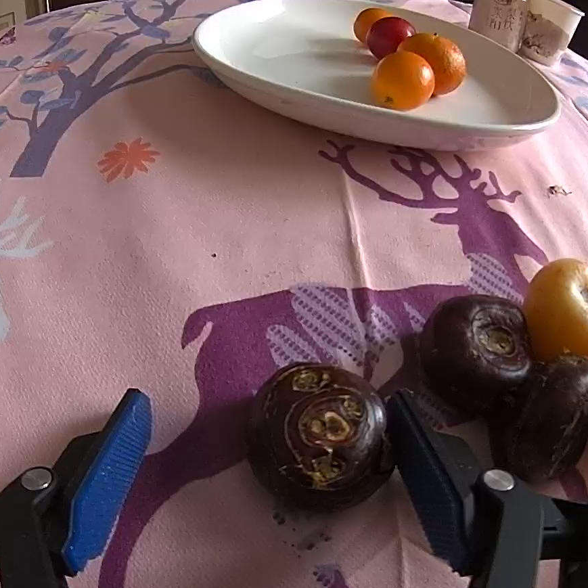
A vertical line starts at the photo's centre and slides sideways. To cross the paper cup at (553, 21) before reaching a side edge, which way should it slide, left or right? right
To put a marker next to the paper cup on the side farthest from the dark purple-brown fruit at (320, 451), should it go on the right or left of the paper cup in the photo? right
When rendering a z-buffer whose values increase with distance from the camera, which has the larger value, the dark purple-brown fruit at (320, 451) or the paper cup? the paper cup
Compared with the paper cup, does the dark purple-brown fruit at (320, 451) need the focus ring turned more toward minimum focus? yes
